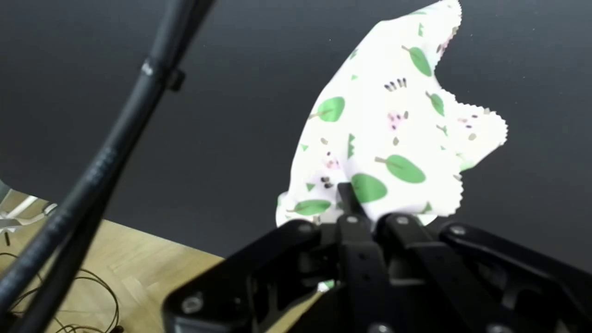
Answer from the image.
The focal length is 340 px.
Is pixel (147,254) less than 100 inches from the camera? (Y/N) Y
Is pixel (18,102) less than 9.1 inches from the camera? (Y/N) N
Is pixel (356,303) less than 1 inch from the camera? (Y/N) N
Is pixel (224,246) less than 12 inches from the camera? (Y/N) N
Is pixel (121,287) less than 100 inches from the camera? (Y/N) Y
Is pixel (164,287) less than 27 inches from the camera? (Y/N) N
